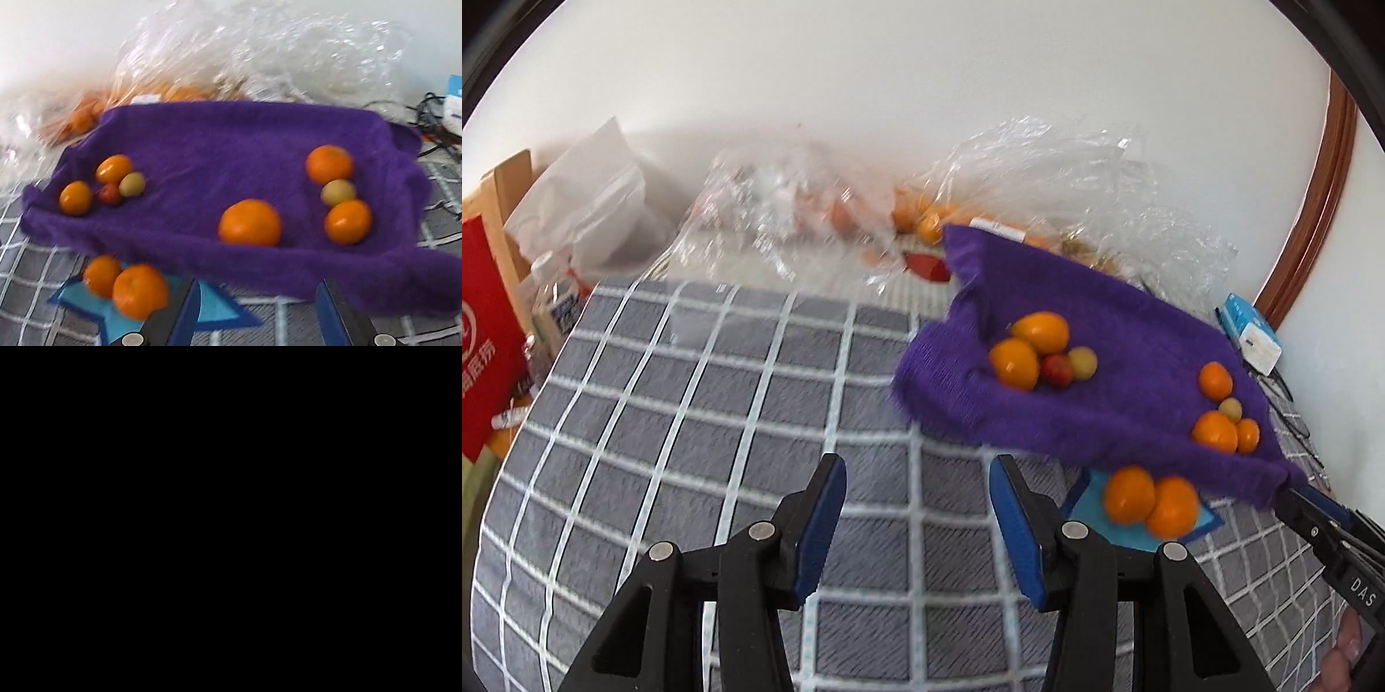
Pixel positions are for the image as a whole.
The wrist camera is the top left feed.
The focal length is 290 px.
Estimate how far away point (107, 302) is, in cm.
19.0
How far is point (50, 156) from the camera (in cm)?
32.0
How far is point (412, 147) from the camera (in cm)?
28.7
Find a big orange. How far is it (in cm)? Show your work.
Position in the image: (250, 222)
Edges: (219, 221), (280, 223)
Span in pixels = sqrt((280 - 219)**2 + (223 - 221)**2) = 61 px
Actual span ~ 4.2 cm
Depth = focal length * actual span / span in pixels = 290 * 4.2 / 61 = 20.0 cm
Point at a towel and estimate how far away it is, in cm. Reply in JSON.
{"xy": [233, 137], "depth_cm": 32.5}
